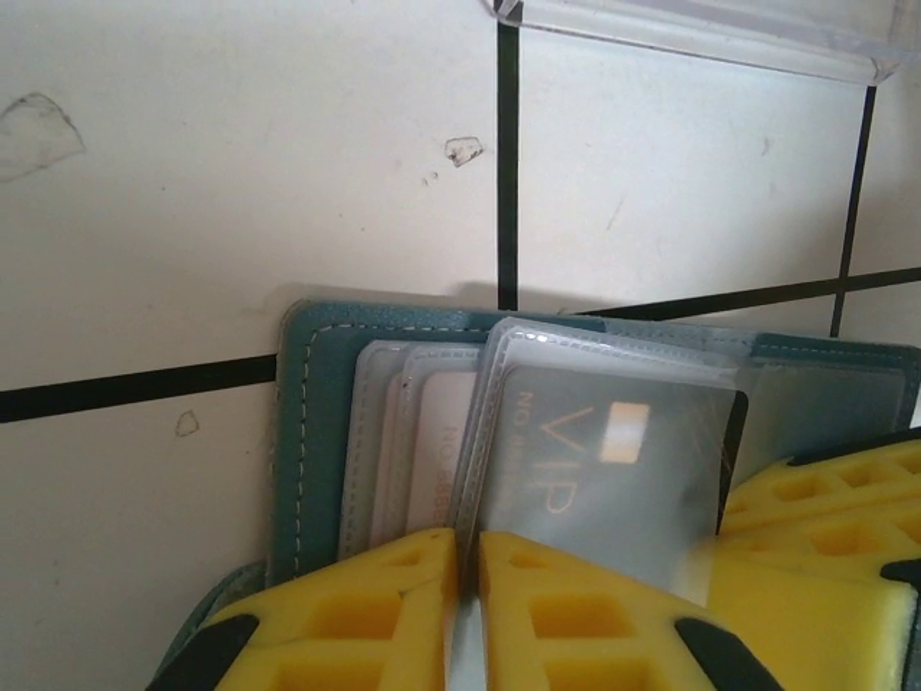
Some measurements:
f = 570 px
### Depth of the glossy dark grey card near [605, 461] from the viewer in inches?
4.0in

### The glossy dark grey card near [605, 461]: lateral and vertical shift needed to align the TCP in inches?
1.0in right / 0.3in up

